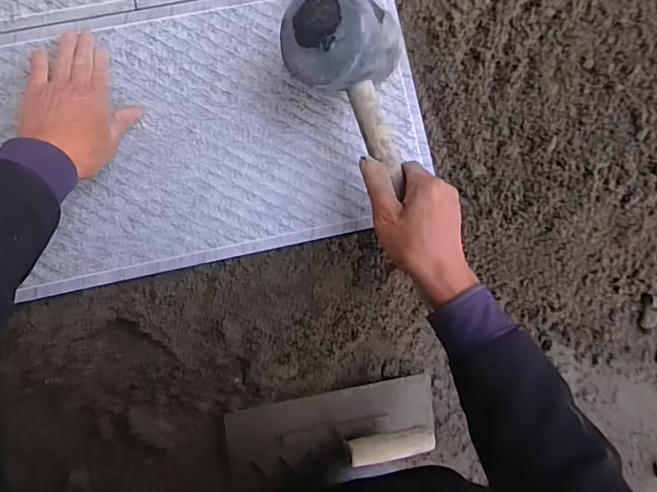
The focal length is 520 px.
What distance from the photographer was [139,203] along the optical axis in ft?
1.793

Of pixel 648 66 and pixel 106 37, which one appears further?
pixel 648 66

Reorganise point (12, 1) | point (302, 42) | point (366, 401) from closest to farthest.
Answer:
point (302, 42) < point (12, 1) < point (366, 401)

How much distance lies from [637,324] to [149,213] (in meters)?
0.693

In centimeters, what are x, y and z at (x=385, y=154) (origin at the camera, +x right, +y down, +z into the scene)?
(5.3, -9.1, 52.0)

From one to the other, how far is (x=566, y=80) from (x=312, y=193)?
0.353 m

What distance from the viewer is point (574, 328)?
30.56 inches

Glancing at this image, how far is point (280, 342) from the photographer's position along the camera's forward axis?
1.980 feet

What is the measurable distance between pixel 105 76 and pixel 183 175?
0.135 metres

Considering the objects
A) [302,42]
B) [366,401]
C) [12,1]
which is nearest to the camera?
[302,42]

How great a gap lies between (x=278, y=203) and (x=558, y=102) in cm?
36.9

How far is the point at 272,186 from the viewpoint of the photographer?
0.582m

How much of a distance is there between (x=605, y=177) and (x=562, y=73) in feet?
0.453

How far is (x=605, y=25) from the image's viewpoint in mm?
703

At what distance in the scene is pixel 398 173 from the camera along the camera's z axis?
0.528 metres

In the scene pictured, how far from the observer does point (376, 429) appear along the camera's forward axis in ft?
2.273

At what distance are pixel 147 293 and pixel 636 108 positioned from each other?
2.071 ft

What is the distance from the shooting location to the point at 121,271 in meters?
0.540

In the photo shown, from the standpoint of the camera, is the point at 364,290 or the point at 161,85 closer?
the point at 161,85

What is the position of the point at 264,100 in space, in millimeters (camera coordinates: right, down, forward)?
(-75, -167, 584)

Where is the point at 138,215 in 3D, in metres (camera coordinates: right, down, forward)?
(-0.211, -0.034, 0.546)

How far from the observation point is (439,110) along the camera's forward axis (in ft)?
2.113

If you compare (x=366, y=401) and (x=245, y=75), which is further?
(x=366, y=401)
